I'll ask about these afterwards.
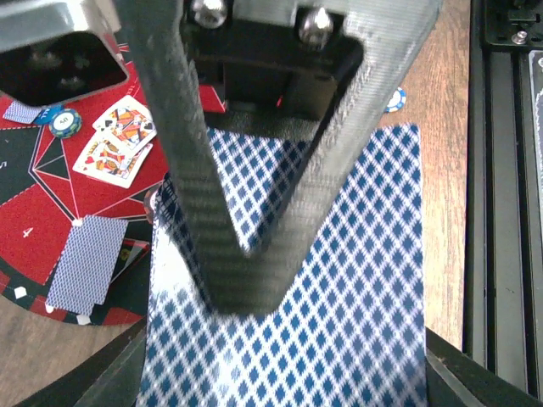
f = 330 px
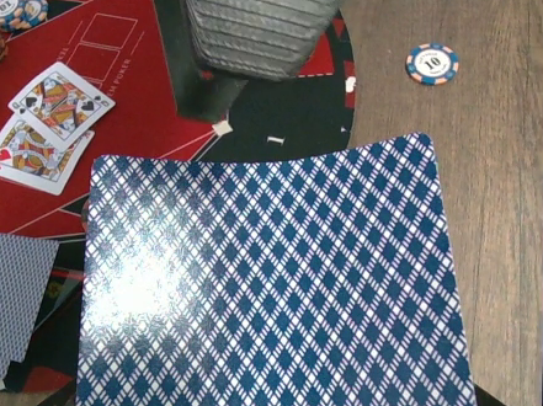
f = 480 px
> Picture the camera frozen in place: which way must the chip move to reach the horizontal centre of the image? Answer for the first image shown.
right
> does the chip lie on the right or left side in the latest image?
right
